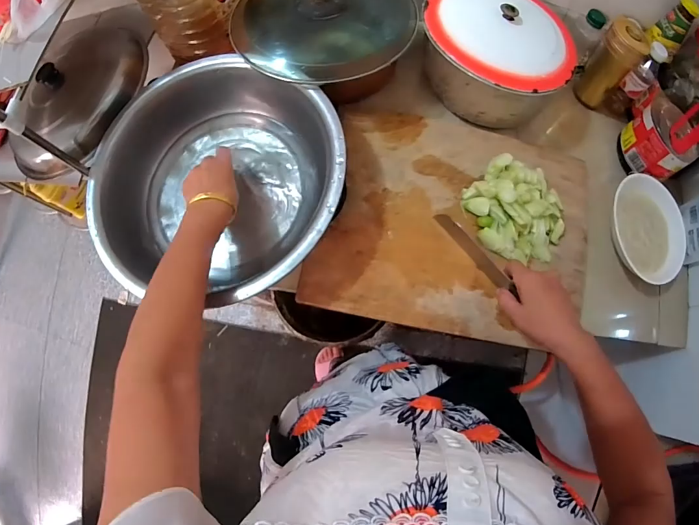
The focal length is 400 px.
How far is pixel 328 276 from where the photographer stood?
0.505 m

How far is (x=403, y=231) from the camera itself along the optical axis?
520 mm

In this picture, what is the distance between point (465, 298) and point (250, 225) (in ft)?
1.031

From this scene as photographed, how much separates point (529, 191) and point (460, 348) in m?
0.785

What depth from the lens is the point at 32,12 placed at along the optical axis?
289 millimetres

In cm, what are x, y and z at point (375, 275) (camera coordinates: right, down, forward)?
(3.2, 1.7, 50.3)

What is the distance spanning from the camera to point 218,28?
0.501 m

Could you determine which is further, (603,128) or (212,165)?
(603,128)

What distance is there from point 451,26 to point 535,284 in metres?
0.336

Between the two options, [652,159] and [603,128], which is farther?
[603,128]

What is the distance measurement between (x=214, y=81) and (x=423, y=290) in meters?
0.399

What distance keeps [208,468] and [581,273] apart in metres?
1.292

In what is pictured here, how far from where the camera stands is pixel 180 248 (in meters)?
0.364

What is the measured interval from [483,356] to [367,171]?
884mm

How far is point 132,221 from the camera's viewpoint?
1.639 ft

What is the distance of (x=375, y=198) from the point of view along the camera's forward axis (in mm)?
527

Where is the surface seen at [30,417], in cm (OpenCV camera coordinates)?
(-125.6, 62.9, 112.2)

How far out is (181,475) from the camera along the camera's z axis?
231 millimetres

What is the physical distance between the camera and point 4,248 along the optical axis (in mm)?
1272

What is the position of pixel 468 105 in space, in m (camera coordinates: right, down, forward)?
(0.172, -0.219, 0.513)
